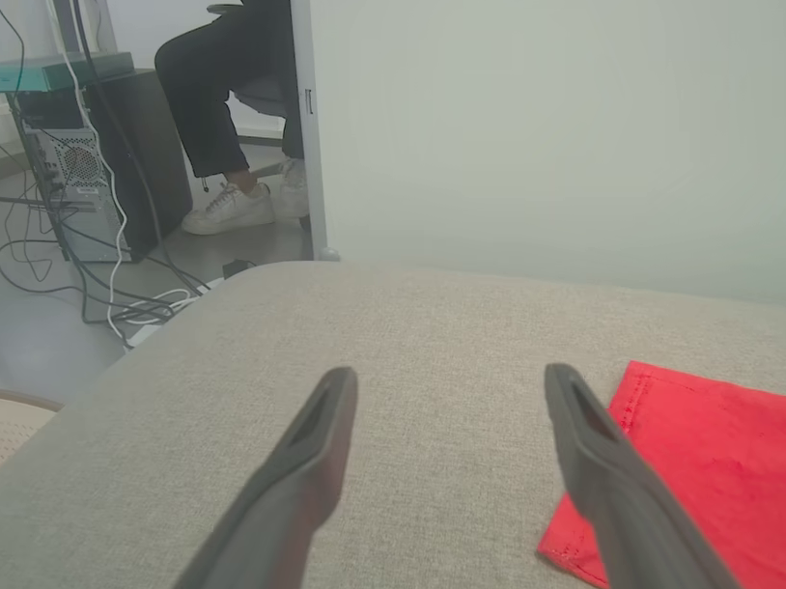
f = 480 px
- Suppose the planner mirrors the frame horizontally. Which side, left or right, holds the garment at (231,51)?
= right
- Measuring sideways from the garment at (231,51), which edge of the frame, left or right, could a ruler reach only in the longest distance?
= right
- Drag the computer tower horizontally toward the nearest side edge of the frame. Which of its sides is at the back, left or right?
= right
